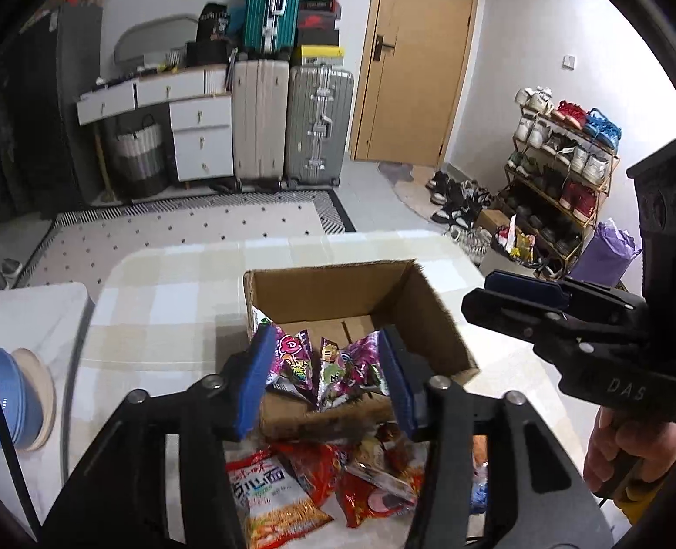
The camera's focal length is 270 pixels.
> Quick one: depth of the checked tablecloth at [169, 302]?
roughly 36.6 centimeters
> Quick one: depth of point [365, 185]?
roughly 196.2 centimeters
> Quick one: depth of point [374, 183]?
roughly 201.3 centimeters
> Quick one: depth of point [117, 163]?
roughly 126.9 centimeters
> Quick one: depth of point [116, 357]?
roughly 27.2 centimeters
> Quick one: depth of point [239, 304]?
roughly 39.2 centimeters
